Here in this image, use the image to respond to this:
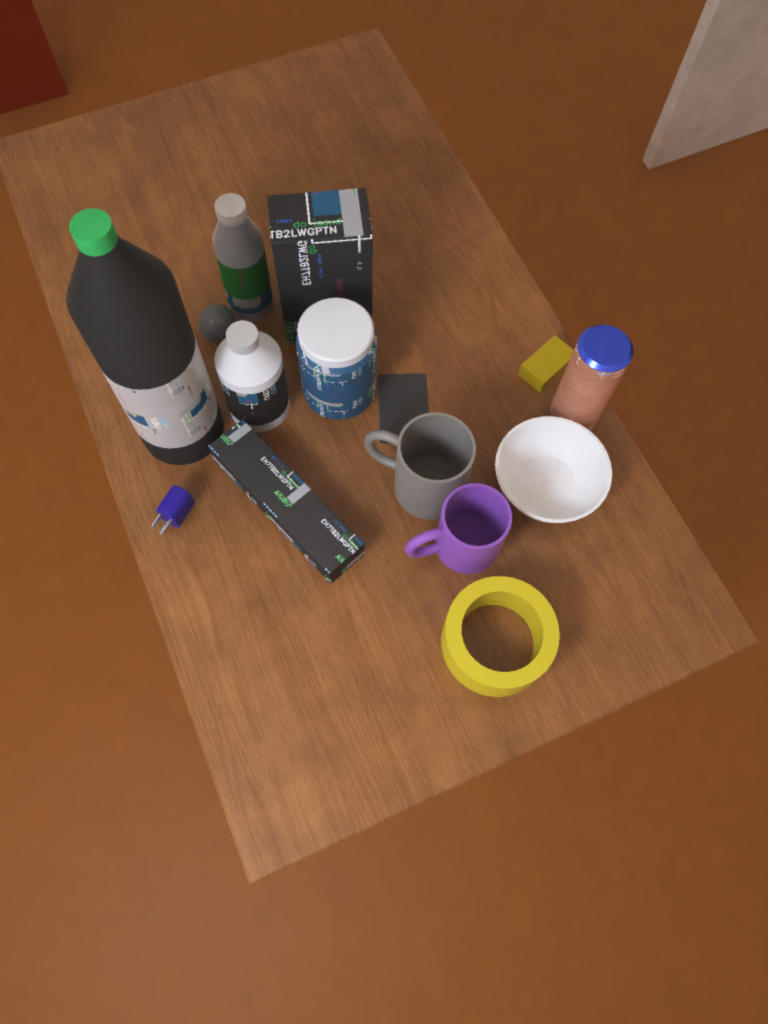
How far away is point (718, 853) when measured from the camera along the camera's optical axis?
134.5 centimetres

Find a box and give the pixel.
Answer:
(287, 501)

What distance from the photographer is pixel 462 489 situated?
0.76 m

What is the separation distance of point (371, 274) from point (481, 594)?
0.34 metres

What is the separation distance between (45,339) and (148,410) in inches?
43.90

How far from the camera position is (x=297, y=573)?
805mm

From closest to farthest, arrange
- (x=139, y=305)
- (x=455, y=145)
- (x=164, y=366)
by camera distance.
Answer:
(x=139, y=305)
(x=164, y=366)
(x=455, y=145)

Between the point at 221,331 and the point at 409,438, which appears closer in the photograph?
the point at 409,438

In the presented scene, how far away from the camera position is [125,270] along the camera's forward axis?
1.980 ft

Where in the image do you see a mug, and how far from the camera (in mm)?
(428, 457), 852 mm

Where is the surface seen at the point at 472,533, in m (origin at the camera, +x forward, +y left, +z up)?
(0.821, -0.091, -0.022)

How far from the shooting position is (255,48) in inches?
79.94

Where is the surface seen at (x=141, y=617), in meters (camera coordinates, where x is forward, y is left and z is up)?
(1.477, 0.447, -0.195)

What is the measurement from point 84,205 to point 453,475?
566mm

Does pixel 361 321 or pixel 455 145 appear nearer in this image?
pixel 361 321

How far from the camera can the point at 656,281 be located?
5.851 ft

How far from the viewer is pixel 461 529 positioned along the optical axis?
82.2cm

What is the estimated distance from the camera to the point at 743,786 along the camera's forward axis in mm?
1386

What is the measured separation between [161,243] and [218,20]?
1469 millimetres
